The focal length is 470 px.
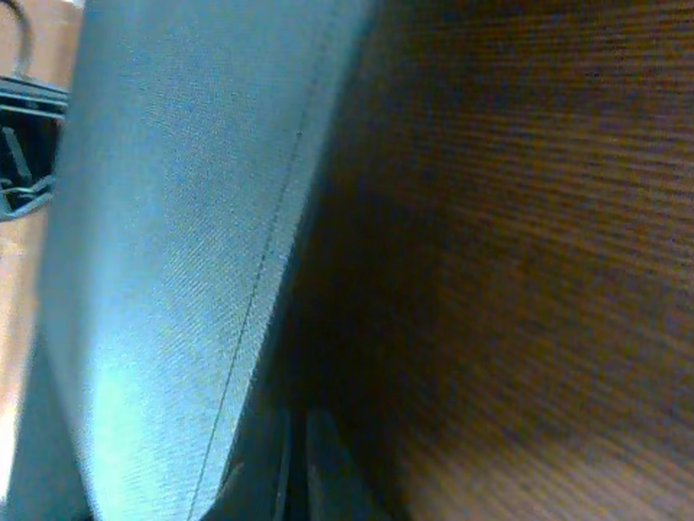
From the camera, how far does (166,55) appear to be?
13.9 centimetres

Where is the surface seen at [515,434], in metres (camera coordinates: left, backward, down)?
(-0.044, -0.128, 0.046)

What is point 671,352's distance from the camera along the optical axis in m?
0.11

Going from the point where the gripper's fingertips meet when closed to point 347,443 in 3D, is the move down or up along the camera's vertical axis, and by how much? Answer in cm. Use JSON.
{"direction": "down", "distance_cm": 3.1}

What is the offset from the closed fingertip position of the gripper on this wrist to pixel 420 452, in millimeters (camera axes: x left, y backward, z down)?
(-32, -53, 25)

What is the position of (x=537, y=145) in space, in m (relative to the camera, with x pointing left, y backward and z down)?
(-0.051, -0.132, -0.031)

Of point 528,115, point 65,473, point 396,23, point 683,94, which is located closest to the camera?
point 683,94

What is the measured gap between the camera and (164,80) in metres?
0.14

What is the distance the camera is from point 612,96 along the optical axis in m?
0.12

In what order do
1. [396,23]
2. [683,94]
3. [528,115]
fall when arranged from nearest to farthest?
1. [683,94]
2. [528,115]
3. [396,23]

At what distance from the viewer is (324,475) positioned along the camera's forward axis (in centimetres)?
6.6

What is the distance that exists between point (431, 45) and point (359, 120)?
37mm

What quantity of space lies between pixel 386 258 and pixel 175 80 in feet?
0.29

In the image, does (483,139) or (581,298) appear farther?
(483,139)

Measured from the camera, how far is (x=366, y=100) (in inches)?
7.12

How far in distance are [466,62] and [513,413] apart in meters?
0.10

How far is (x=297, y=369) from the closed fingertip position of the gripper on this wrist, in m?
0.10

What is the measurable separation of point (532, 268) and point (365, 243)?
6.2 centimetres

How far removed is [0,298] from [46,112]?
757 mm

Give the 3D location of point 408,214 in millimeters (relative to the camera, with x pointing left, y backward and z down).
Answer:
(-20, -161, -15)

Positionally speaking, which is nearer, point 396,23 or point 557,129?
point 557,129

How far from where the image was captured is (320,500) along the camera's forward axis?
6.1 cm

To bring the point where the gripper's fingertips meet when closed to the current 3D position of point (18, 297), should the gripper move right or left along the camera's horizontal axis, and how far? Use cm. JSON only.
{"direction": "left", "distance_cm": 55.1}

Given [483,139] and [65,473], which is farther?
[65,473]

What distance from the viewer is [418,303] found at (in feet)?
0.51

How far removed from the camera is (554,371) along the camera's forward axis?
123 millimetres
